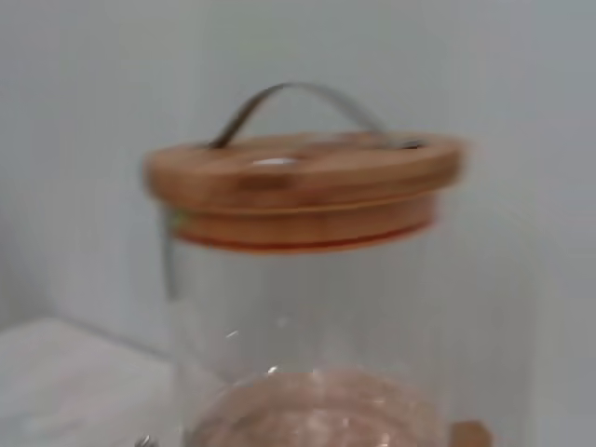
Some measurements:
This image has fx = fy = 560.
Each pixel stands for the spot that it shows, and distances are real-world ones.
distance from the spot at pixel column 176, row 377 to the spot at pixel column 73, row 87 is roughly 38.8 centimeters
The spot at pixel column 176, row 377 sits 69.0 centimeters from the camera.
The camera's distance to the spot at pixel column 73, row 87 is greater than its distance to the spot at pixel column 505, row 81 by 31.6 centimeters.
The spot at pixel column 11, row 277 is at a depth of 96.1 centimeters.
The range from the camera to the spot at pixel column 455, row 269 is 46.9 centimeters.
